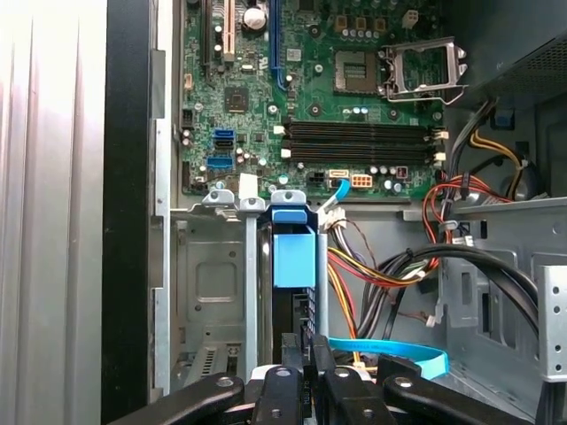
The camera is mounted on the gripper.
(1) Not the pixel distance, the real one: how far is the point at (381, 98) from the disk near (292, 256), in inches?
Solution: About 8.8 in, straight-line.
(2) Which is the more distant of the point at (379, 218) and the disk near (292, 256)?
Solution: The point at (379, 218) sits farther back.
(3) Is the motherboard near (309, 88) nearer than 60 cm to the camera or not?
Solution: Yes.
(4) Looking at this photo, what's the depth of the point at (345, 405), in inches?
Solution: I'd say 3.5 in.
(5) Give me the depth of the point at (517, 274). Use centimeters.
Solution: 22.4 cm.
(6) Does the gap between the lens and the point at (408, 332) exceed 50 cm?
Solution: No.
